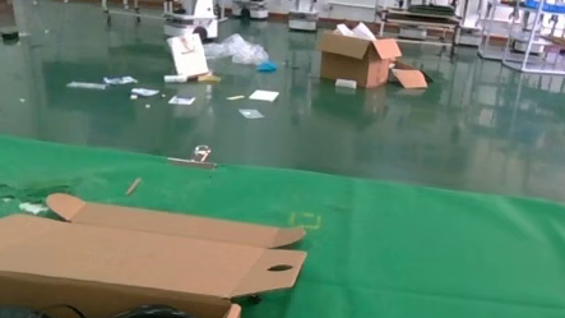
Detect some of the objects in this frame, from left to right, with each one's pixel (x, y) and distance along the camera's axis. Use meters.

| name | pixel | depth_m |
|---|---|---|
| clear plastic bag | [236, 47] | 4.830 |
| brown cardboard carton | [364, 61] | 4.250 |

